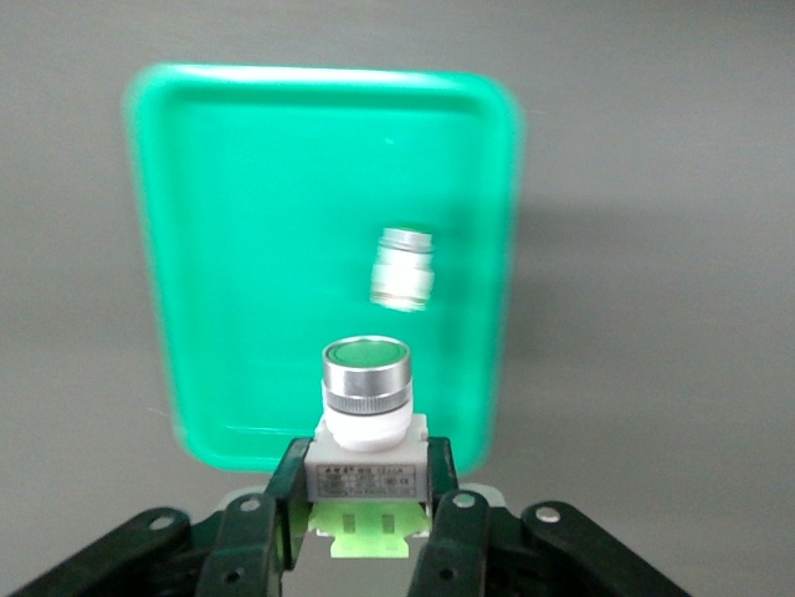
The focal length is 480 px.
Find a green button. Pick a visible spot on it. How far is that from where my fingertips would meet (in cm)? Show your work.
Where the fingertips would meet: pixel (371, 486), depth ≈ 16.4 cm
Green button: pixel (363, 353), depth ≈ 14.9 cm
Ahead = object depth − fingertip depth = 14.9 − 16.4 = -1.5 cm
Right of the fingertips ≈ -0.1 cm
Down from the fingertips ≈ -4.7 cm
Straight-line distance = √(ahead² + right² + down²) = √((-1.5)² + (-0.1)² + (-4.7)²) = 4.9 cm
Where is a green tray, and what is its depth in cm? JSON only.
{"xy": [275, 173], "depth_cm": 36.4}
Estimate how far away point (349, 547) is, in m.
0.146
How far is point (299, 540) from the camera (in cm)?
13.7
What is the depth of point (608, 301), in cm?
40.1
